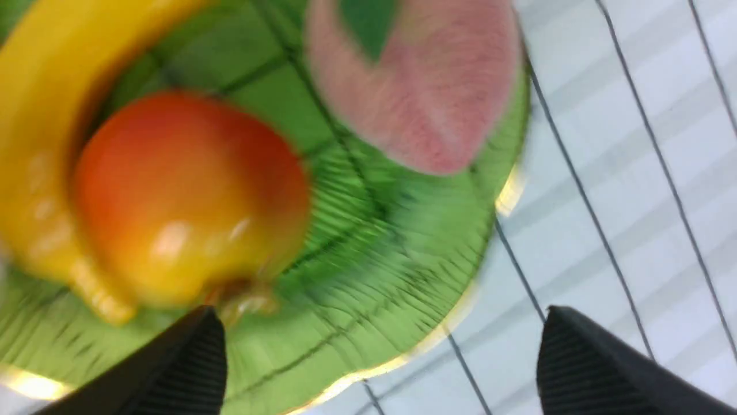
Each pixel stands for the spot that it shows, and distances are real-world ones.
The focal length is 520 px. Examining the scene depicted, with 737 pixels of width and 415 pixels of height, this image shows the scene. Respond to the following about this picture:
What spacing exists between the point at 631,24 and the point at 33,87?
25.4 cm

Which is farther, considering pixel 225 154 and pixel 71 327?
pixel 71 327

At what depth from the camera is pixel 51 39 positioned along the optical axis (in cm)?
16.6

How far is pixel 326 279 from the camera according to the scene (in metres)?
0.230

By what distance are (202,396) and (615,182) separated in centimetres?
22.5

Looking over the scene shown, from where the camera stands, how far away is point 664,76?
0.259 metres

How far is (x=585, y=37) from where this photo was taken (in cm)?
24.7

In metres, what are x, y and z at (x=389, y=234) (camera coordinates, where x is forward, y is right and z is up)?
(0.233, 0.008, -0.009)

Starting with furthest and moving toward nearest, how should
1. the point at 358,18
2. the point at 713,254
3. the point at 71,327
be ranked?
the point at 713,254 > the point at 71,327 > the point at 358,18

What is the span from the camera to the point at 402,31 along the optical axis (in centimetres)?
15.5

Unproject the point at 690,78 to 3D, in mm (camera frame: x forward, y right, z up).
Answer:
(262, 161, 68)

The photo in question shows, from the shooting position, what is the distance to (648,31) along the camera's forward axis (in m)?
0.254

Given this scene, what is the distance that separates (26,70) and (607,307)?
0.267 metres

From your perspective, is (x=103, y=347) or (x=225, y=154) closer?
(x=225, y=154)

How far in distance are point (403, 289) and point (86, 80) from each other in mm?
142

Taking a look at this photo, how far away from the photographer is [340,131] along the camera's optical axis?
0.225 m

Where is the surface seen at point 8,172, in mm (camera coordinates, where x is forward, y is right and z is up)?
(170, -118, 13)

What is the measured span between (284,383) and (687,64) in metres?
0.250

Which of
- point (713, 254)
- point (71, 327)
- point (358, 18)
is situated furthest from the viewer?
point (713, 254)

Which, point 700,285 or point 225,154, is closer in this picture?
point 225,154

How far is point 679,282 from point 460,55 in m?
0.190

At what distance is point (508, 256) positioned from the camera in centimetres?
25.0

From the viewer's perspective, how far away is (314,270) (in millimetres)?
229
